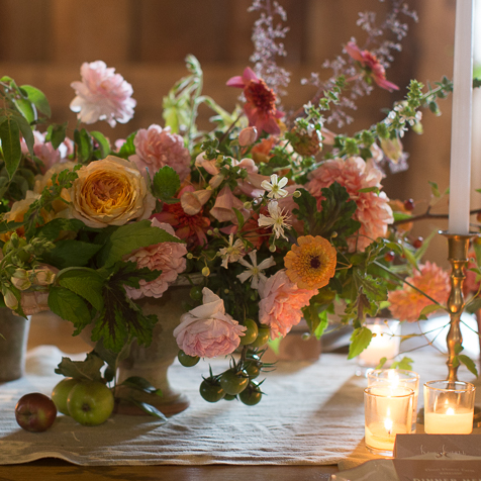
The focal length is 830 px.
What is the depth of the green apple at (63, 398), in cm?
104.3
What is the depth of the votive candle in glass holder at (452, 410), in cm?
96.8
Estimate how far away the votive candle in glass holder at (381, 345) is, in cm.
130.3
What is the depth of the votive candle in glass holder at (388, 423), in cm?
94.7
